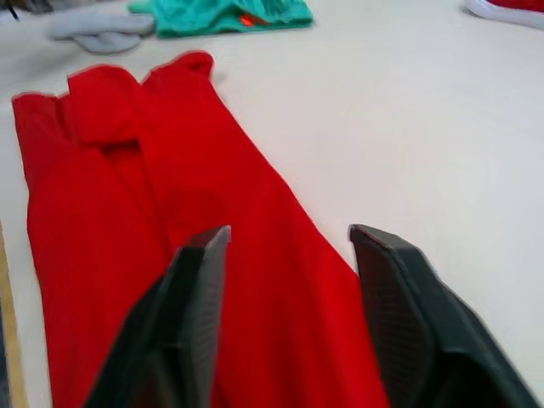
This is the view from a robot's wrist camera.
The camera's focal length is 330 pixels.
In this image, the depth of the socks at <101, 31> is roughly forty-six centimetres.
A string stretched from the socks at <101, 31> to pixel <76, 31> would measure four centimetres.
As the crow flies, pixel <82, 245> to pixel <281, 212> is twelve centimetres.
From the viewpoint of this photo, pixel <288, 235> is twenty centimetres away.
